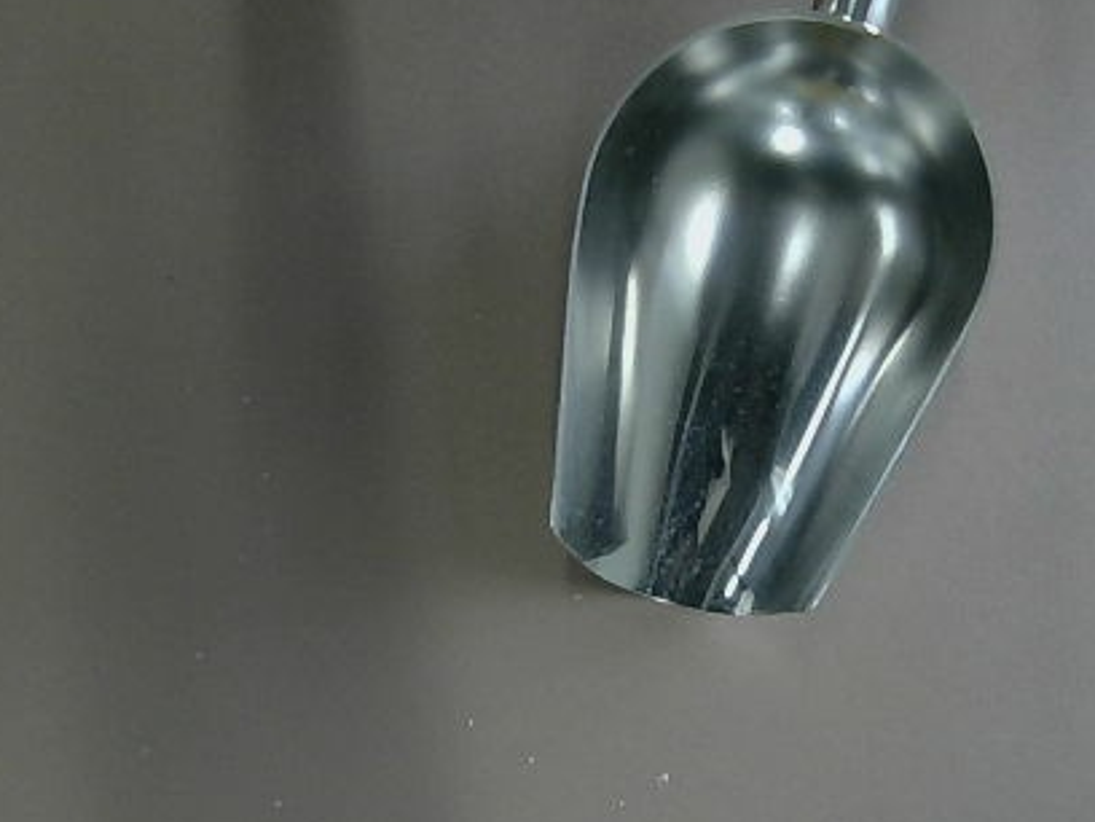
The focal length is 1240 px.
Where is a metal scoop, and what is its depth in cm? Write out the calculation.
Position in the image: (785, 237)
Endpoints: (583, 193), (989, 256)
Span in the image = √((989 − 583)² + (256 − 193)²) = 411 px
Actual span ≈ 9.5 cm
Depth = focal length × actual span ÷ span in the image = 1240 × 9.5 ÷ 411 = 28.7 cm
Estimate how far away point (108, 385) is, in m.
0.316
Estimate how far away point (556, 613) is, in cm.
32.7
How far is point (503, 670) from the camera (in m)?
0.327
